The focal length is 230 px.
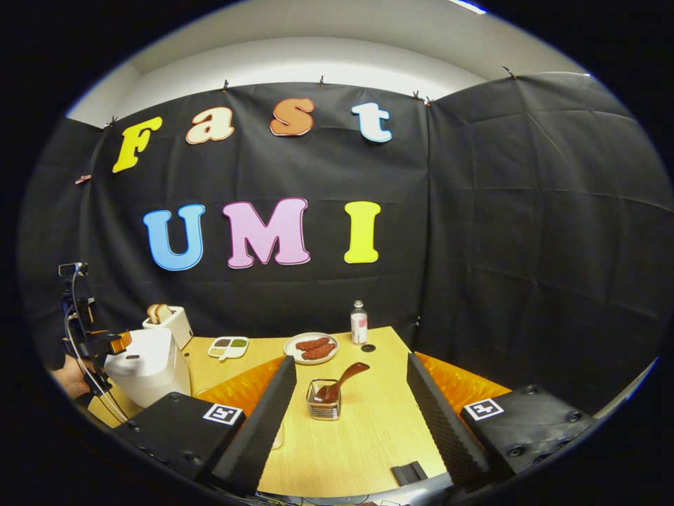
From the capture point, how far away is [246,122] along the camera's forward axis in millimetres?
854

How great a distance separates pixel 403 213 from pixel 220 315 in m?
1.048

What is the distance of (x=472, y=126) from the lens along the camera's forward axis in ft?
2.575

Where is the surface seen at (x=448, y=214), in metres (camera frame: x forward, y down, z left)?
(0.993, -0.213, -0.535)

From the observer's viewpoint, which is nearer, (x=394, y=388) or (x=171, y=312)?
(x=394, y=388)

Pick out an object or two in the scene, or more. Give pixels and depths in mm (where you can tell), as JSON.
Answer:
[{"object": "wooden spoon", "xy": [342, 379], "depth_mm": 430}, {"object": "wooden counter", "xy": [361, 436]}, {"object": "chopstick holder", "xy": [323, 400], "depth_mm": 407}]

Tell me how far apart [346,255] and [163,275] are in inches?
35.43

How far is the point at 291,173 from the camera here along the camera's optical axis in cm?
93.6

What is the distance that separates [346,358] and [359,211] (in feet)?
2.293

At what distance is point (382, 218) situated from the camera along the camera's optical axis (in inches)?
41.37

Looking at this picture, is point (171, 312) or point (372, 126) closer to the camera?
point (171, 312)

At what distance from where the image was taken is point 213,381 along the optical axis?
1.770 ft

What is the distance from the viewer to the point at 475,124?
765 mm

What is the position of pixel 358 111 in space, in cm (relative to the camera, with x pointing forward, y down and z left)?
(98.7, -85.8, -10.1)

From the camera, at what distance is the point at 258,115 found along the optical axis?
2.847 ft

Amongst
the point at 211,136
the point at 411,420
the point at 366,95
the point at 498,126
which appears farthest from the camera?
the point at 366,95

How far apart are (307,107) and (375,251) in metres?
0.919

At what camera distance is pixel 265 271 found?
954 mm
